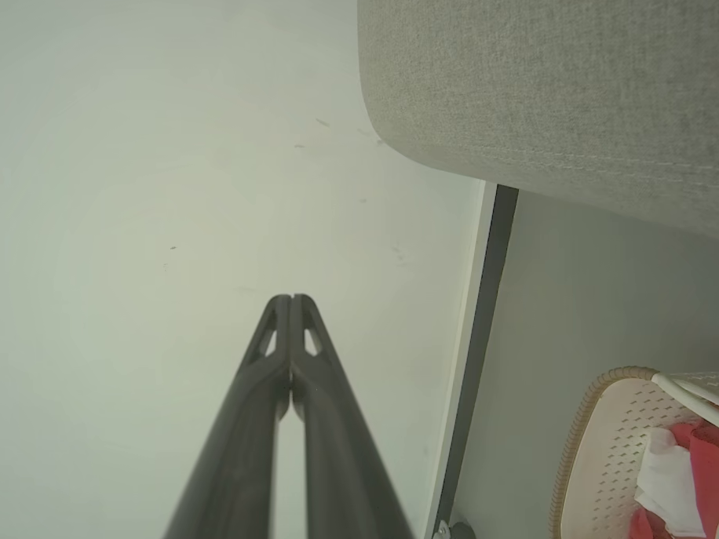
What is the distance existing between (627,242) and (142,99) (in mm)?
665

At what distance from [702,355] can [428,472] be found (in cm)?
66.8

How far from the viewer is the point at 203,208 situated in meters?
0.577

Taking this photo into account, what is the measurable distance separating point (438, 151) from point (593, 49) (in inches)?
7.09

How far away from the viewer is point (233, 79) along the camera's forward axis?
524 mm

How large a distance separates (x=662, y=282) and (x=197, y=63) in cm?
64.3

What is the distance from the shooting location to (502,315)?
2.561ft

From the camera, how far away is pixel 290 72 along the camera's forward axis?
53.9cm

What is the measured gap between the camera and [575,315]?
24.29 inches

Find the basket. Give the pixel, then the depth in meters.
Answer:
(604, 447), 0.431 meters

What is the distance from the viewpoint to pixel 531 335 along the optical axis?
71.3 cm

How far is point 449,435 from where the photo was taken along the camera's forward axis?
88.8cm

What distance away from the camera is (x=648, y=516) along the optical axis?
1.483ft

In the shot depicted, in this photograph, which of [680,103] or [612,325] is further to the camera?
[612,325]

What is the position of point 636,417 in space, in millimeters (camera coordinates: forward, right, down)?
(413, 281, 152)

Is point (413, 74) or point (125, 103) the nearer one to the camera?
point (413, 74)

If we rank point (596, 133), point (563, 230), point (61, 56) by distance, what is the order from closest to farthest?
point (596, 133), point (61, 56), point (563, 230)

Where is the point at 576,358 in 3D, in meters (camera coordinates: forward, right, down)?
(0.618, 0.327, 0.135)
